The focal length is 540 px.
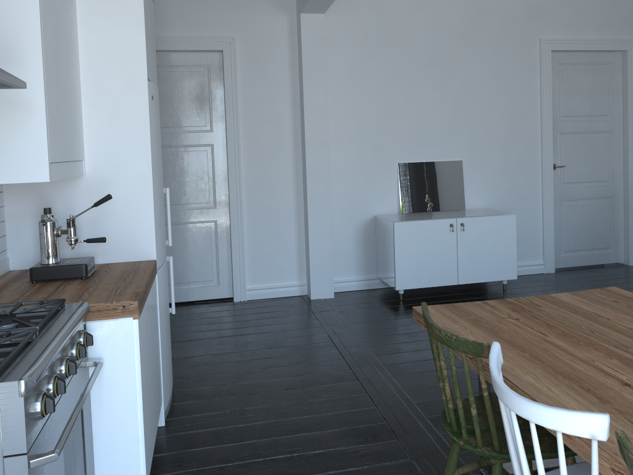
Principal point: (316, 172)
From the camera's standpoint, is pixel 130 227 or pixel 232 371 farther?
pixel 232 371

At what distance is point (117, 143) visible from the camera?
2746 millimetres

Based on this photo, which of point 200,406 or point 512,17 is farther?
point 512,17

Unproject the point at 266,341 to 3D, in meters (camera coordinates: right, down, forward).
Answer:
(-0.37, 1.25, 4.04)

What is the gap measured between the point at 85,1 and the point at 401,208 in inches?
140

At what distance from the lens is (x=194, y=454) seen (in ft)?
8.40

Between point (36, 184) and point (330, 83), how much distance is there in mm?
3130

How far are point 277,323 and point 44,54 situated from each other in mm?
2980

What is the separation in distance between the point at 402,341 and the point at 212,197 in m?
2.22

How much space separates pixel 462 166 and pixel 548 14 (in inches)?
72.7

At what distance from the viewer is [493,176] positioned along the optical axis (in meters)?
5.65

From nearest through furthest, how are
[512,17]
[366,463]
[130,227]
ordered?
[366,463]
[130,227]
[512,17]

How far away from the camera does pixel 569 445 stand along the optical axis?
4.45 feet

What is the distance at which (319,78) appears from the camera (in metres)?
5.03

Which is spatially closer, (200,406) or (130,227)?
(130,227)

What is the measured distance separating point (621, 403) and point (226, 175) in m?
4.09

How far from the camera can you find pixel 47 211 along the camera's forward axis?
2.44 m

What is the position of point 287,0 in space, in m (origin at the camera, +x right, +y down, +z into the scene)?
(-0.28, -1.62, 5.15)

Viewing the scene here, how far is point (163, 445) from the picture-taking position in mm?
2656

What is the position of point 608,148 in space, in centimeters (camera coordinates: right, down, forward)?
(320, -27, 597)

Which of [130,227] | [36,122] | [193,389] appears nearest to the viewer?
[36,122]

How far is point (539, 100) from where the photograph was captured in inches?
225

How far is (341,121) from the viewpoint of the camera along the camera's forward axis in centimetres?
530
